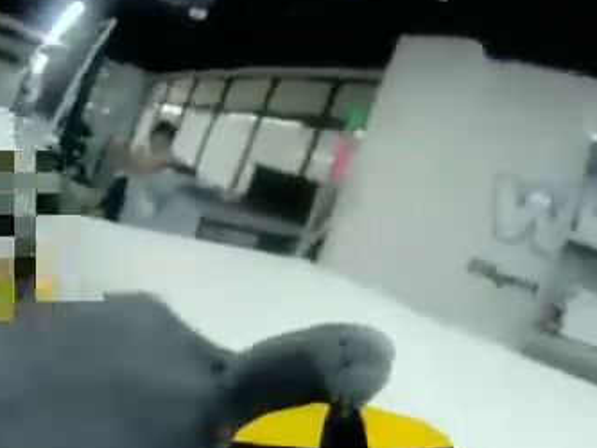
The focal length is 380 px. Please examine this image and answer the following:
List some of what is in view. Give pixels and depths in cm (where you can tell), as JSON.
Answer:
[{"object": "person", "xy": [156, 155], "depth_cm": 309.7}, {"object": "towel", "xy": [8, 398]}]

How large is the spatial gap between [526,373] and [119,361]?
2.306ft

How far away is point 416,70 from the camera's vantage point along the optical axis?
2.82m

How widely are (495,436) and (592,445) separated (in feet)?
0.56

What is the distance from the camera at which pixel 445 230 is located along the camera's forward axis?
2.57m

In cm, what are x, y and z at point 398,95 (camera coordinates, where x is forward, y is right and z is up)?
(287.7, 79.4, 104.2)

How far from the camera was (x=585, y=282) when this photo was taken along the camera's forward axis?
1912 millimetres

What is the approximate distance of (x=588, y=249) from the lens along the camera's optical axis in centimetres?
192.2

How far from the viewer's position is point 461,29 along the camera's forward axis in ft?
8.73

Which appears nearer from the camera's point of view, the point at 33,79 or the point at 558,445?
the point at 558,445

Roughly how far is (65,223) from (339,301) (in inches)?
22.07

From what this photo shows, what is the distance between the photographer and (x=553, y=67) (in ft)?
7.31

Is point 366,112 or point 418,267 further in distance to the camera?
point 366,112

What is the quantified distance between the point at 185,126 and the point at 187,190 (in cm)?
372.0

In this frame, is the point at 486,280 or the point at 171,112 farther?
the point at 171,112

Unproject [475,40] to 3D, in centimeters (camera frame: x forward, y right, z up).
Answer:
(259.6, 140.7, 151.9)

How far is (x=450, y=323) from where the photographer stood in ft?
7.95

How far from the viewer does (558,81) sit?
219.9cm
